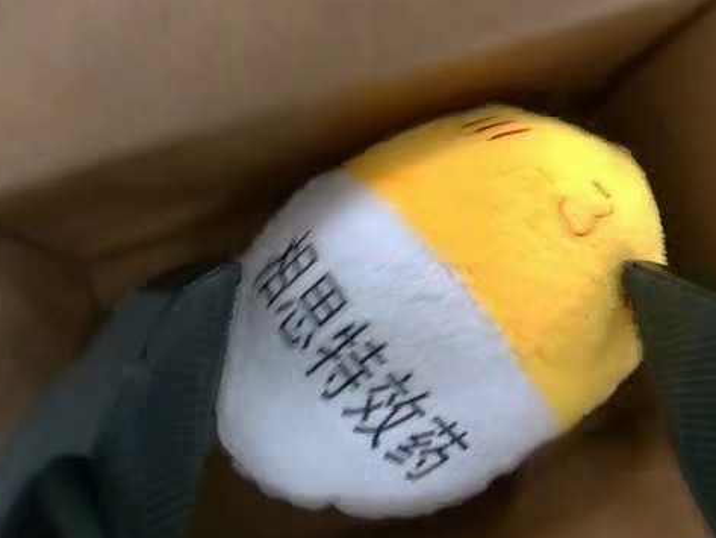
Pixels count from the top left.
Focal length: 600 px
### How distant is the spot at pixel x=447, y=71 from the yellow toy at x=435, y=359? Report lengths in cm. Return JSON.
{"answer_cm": 4.9}

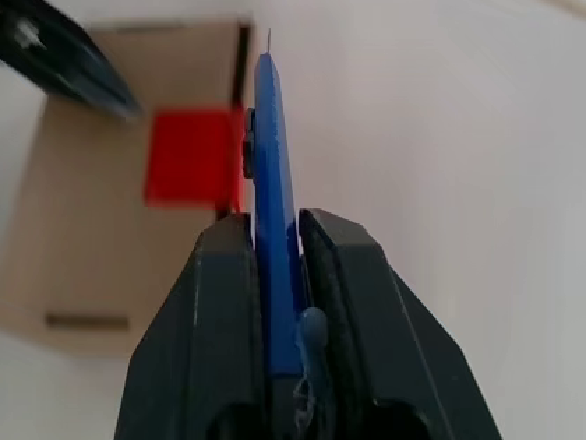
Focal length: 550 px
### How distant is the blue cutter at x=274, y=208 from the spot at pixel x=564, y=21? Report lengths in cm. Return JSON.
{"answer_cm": 27.2}

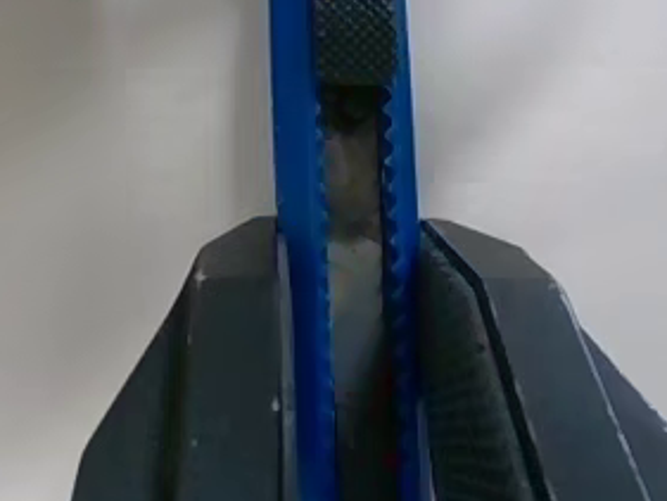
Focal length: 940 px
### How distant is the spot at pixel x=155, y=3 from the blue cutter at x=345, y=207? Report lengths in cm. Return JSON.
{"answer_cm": 4.7}

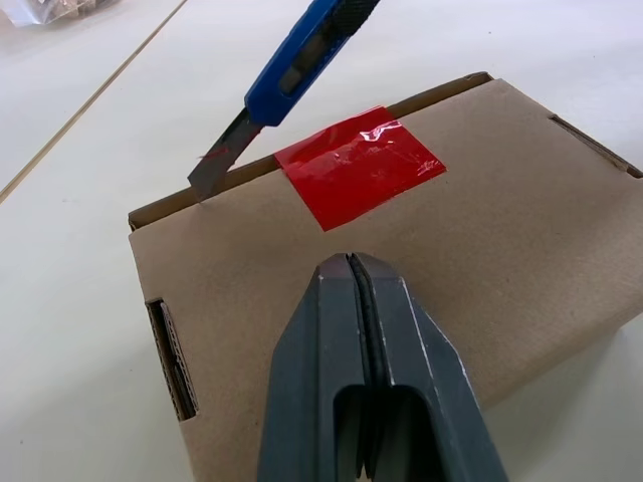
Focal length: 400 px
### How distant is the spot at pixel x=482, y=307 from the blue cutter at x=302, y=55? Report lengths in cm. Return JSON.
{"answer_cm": 8.1}

